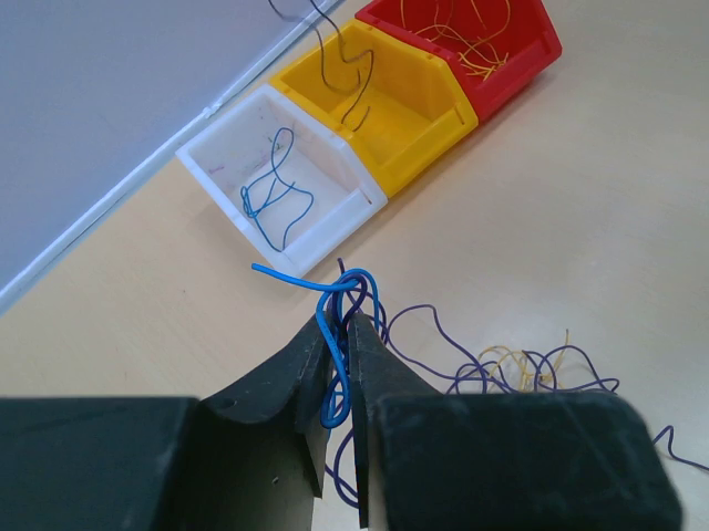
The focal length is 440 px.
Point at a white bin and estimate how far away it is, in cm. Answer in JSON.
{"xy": [227, 155], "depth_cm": 45.8}
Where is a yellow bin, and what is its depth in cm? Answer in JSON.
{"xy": [414, 110], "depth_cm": 47.4}
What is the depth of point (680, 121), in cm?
39.8
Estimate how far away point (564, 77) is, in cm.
45.6
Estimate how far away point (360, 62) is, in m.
0.49
